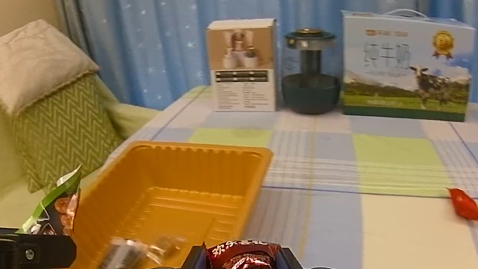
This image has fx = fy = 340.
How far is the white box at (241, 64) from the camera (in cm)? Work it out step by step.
Real size ≈ 13.5 cm
Edges: (209, 65), (275, 64)
Size in the image = √((275 - 209)² + (65 - 64)²) = 66 px
Depth = focal length × real size / size in the image = 340 × 13.5 / 66 = 69.5 cm
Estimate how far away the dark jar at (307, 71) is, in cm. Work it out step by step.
Real size ≈ 10.5 cm
Edges: (282, 71), (333, 71)
Size in the image = 333 - 282 = 51 px
Depth = focal length × real size / size in the image = 340 × 10.5 / 51 = 70.0 cm
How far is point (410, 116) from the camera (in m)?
0.622
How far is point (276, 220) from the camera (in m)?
0.419
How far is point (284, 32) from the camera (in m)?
0.920
